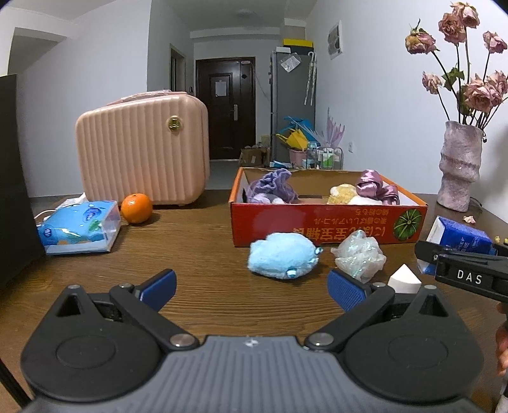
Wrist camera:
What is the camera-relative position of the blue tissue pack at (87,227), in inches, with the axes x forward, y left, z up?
(11.9, 10.1, -0.9)
